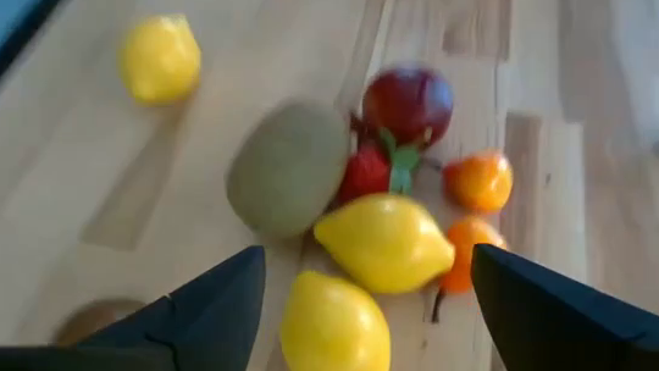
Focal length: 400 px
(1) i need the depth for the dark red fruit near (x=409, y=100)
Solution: The picture puts the dark red fruit near (x=409, y=100) at a depth of 190 millimetres.
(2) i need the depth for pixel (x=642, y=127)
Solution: The picture puts pixel (x=642, y=127) at a depth of 226 millimetres.
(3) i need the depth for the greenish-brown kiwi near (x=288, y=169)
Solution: The picture puts the greenish-brown kiwi near (x=288, y=169) at a depth of 175 millimetres.
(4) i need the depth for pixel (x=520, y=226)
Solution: The picture puts pixel (x=520, y=226) at a depth of 201 millimetres.
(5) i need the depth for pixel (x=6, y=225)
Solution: The picture puts pixel (x=6, y=225) at a depth of 210 millimetres.
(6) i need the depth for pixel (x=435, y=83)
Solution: The picture puts pixel (x=435, y=83) at a depth of 195 millimetres.
